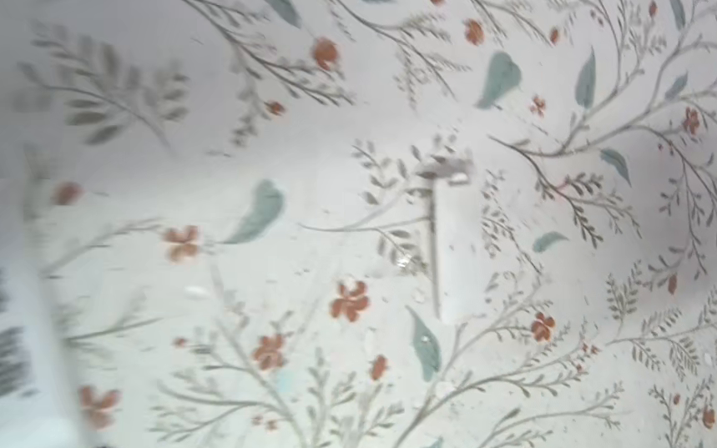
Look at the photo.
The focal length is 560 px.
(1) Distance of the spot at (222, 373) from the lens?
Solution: 21.2 cm
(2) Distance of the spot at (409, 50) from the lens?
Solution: 24.2 cm
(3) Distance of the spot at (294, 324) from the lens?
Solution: 22.2 cm
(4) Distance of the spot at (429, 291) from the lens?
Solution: 24.7 cm
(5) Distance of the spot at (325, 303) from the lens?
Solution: 22.7 cm
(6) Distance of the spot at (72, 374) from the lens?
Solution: 19.1 cm
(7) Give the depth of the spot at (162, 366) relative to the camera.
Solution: 20.3 cm
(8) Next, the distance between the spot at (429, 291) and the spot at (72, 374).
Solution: 13.4 cm
